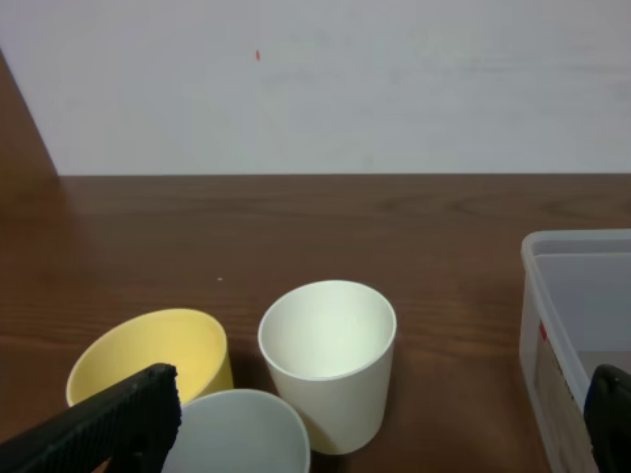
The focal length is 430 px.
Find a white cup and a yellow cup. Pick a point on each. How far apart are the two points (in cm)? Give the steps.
White cup: at (327, 327), depth ≈ 28.2 cm
Yellow cup: at (176, 337), depth ≈ 25.8 cm
Gap in the image plane ≈ 8.9 cm
Depth gap = 28.2 − 25.8 = 2.4 cm
Straight-line distance = √(gap in the image plane² + depth gap²) = √(8.9² + 2.4²) = 9.2 cm
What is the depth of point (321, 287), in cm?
26.9
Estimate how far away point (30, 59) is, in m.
0.581
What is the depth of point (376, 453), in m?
0.261
